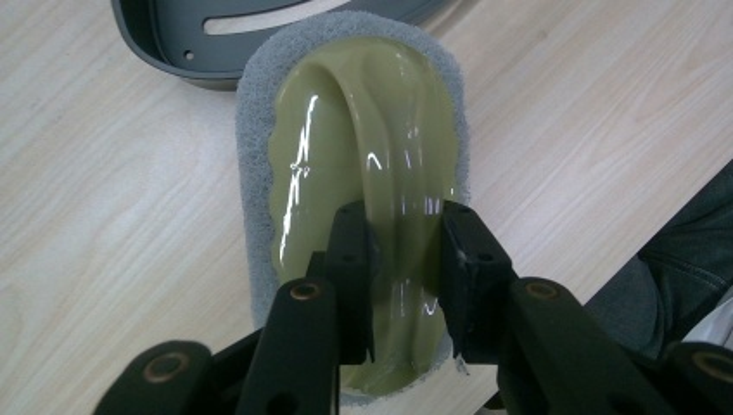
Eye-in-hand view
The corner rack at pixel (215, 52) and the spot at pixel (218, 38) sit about 0.7 cm from each other.
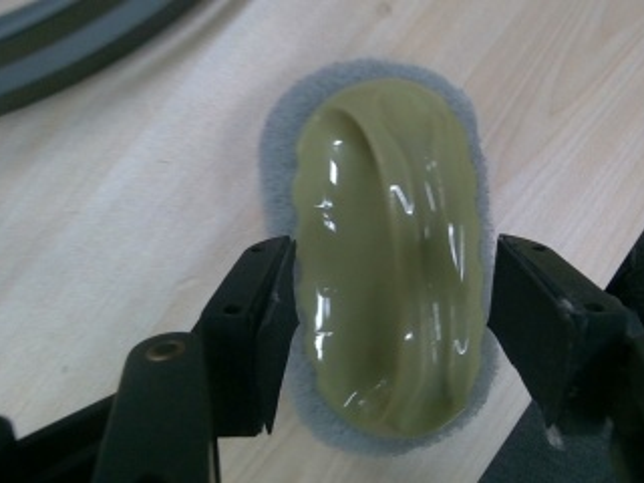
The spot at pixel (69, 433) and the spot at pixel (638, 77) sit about 23.9 cm from each other.
